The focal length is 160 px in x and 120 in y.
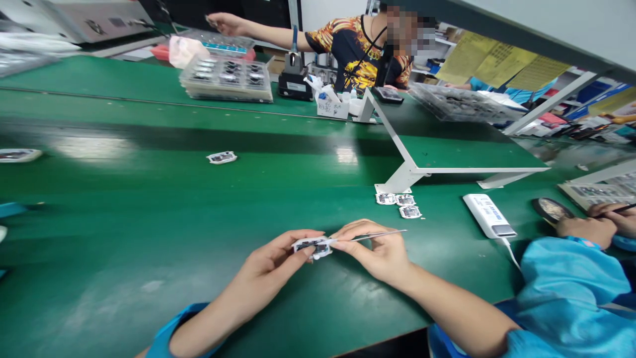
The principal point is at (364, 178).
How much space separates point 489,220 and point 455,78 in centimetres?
57.8

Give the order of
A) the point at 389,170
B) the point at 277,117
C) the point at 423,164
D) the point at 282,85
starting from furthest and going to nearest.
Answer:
1. the point at 282,85
2. the point at 277,117
3. the point at 389,170
4. the point at 423,164

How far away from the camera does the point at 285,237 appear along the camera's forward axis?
205 mm

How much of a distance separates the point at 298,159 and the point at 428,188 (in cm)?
37.6

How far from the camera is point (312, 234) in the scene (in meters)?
0.22

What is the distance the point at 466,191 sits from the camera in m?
0.48

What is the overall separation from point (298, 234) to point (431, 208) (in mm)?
319

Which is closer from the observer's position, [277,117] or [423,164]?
[423,164]

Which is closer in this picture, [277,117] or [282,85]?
[277,117]

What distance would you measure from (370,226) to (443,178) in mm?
403

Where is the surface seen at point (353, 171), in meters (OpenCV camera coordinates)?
(-0.029, -0.025, 0.424)

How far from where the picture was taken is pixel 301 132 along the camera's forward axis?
1.672 feet

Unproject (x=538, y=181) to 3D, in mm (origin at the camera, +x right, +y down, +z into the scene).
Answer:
(696, 16, 626)

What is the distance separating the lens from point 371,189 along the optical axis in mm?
396

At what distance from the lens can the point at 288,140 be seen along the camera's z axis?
0.47 m

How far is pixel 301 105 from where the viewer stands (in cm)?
60.7

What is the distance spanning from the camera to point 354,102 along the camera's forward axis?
0.61 meters

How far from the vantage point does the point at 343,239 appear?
0.645 feet

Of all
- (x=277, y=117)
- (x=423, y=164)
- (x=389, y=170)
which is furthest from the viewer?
(x=277, y=117)

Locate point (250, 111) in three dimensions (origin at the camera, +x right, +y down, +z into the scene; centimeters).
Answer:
(-37.5, -29.6, 52.0)

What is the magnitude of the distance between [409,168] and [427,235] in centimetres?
20.8

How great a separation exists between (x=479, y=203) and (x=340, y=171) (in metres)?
0.39

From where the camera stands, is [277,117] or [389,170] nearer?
[389,170]
